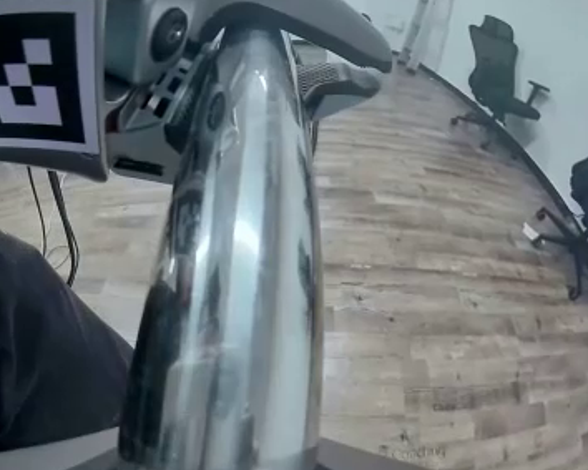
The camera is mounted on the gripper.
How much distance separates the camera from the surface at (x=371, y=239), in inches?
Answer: Somewhere near 47.7in.
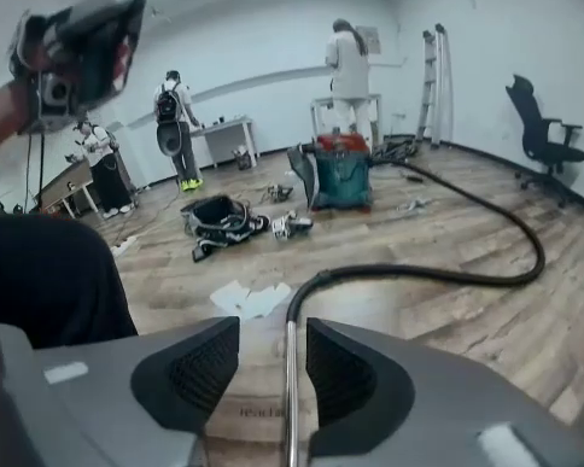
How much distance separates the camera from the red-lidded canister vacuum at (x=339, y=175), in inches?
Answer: Somewhere near 38.2in.
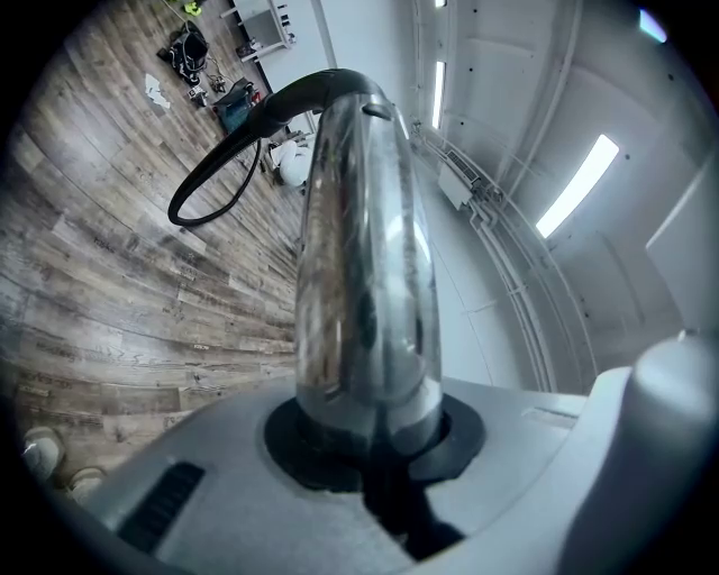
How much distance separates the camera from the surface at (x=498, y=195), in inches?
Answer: Somewhere near 69.8in.
